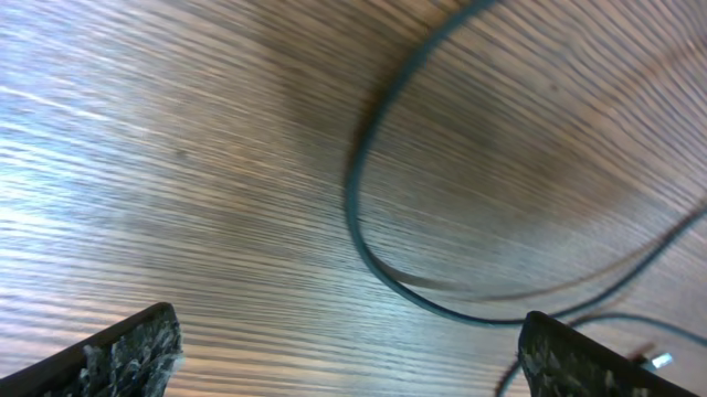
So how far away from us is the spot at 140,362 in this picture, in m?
0.080 meters

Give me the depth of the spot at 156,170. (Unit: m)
0.101 meters

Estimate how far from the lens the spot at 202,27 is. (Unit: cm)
8.7 centimeters

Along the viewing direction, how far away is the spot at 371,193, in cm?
12.6 centimeters

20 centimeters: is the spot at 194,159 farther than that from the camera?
no

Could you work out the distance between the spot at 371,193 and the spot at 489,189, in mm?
49 millimeters

